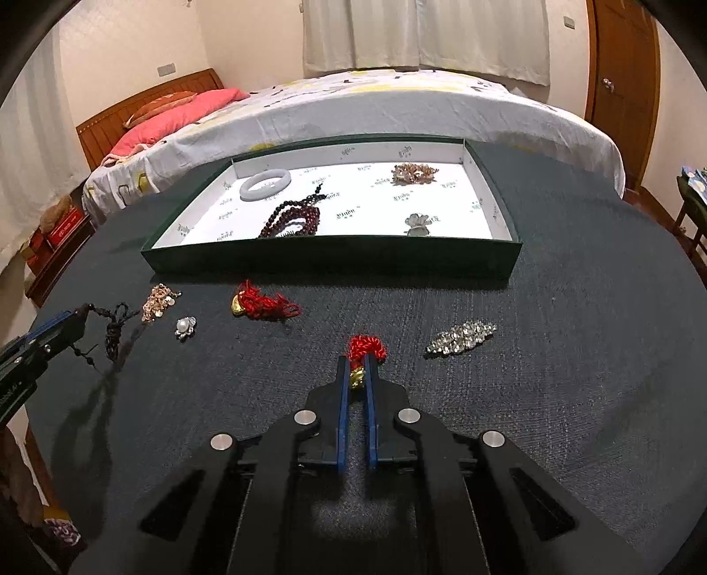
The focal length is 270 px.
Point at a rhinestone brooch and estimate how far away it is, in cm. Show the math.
Location: (461, 336)
Edge pixels: (454, 325), (465, 352)
Size in pixels = √((465 − 454)² + (352 − 325)²) = 29 px
Physical size ≈ 1.6 cm
Depth = focal length × physical size ÷ size in pixels = 270 × 1.6 ÷ 29 = 14.9 cm
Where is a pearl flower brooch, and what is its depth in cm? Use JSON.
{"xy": [185, 327], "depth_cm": 17.2}
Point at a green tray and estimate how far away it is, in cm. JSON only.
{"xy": [332, 261], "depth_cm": 18.2}
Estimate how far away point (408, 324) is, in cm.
16.0
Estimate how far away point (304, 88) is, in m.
0.85
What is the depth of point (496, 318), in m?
0.15
